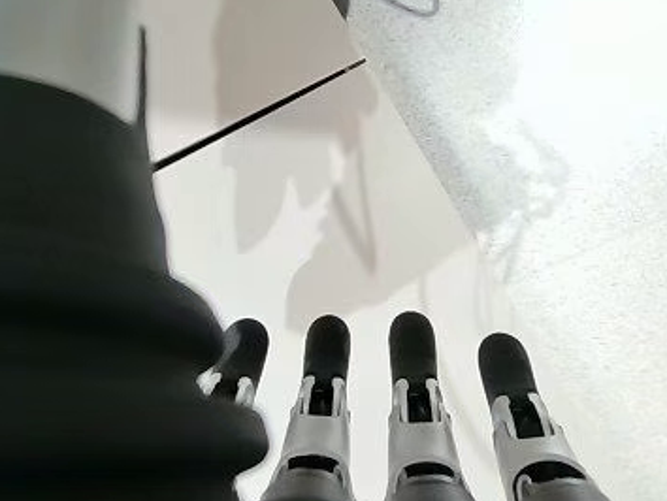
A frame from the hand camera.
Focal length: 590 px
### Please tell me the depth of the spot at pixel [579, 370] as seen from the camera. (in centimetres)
63.4 centimetres

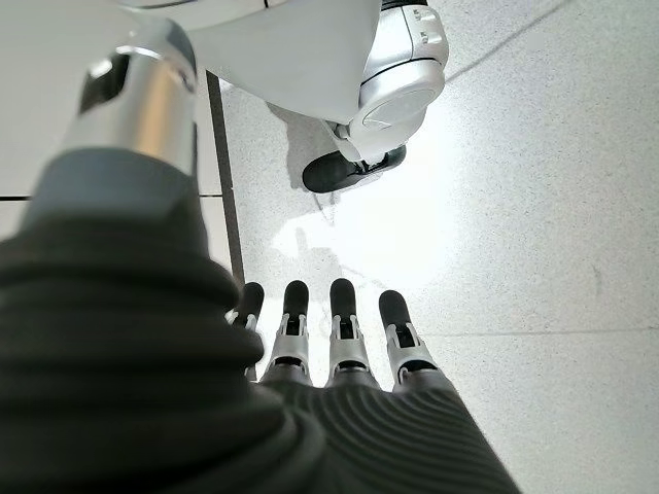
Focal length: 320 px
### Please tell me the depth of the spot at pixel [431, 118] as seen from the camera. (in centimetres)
56.2 centimetres

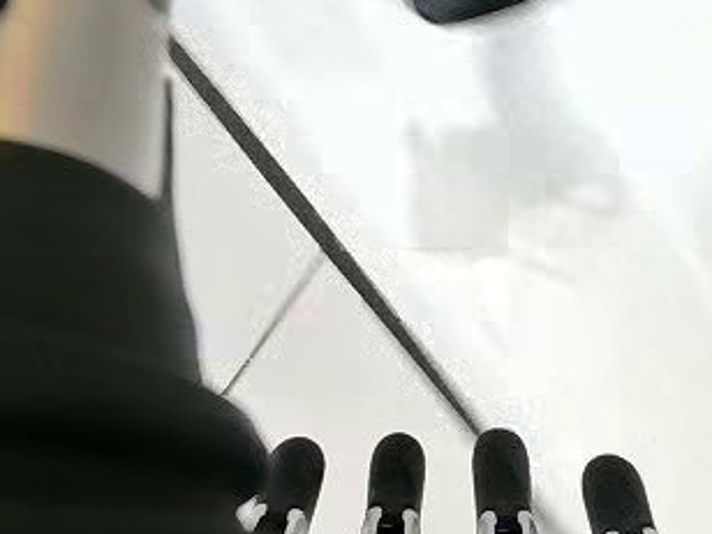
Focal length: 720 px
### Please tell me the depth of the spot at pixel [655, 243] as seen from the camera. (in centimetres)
58.6 centimetres

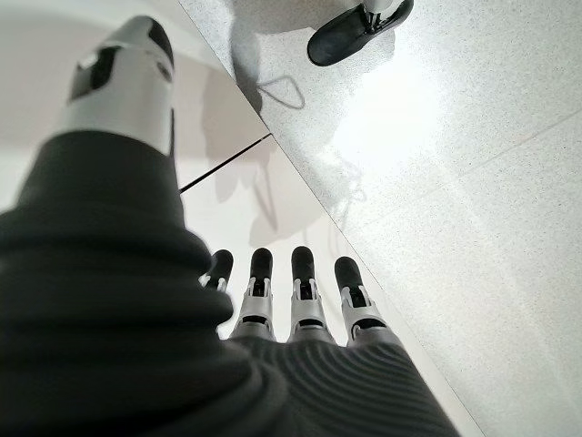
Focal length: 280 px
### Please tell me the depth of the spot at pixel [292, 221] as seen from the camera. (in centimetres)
37.6 centimetres

